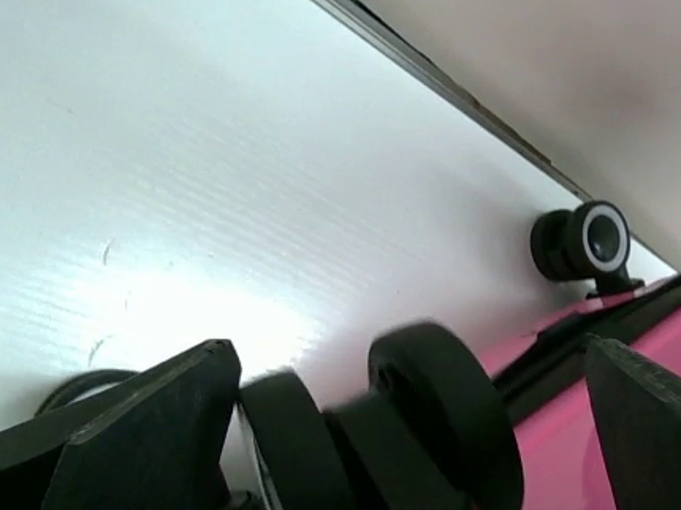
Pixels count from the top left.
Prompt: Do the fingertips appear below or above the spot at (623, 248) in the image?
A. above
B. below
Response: B

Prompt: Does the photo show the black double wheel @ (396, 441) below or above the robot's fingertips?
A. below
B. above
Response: A

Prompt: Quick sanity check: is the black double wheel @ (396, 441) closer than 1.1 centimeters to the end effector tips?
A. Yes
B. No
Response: B

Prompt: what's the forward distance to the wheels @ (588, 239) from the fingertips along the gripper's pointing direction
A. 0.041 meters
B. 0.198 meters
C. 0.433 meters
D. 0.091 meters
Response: B

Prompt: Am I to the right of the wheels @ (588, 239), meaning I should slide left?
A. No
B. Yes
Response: A

